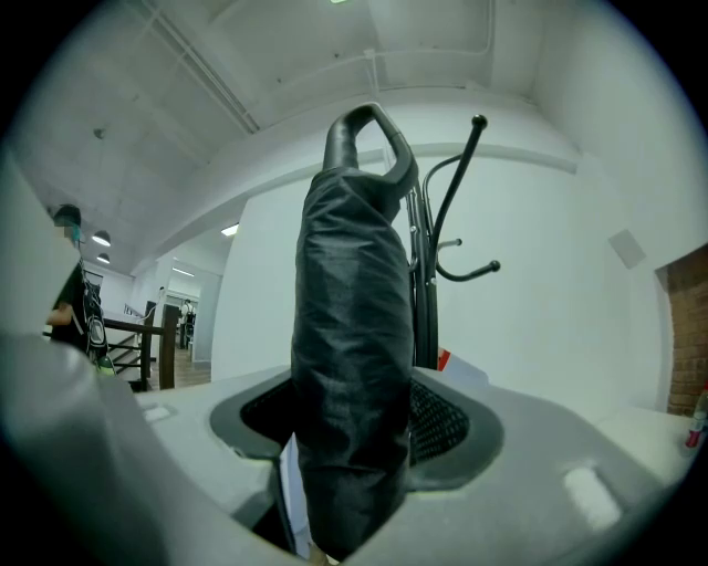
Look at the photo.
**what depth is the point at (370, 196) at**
about 90 millimetres

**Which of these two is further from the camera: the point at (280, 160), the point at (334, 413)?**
the point at (280, 160)

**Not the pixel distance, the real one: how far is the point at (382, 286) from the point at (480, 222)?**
about 752 millimetres

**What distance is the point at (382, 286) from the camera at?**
about 83 millimetres

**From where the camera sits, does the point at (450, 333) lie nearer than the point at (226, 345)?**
yep

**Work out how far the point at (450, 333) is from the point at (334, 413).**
about 566 millimetres

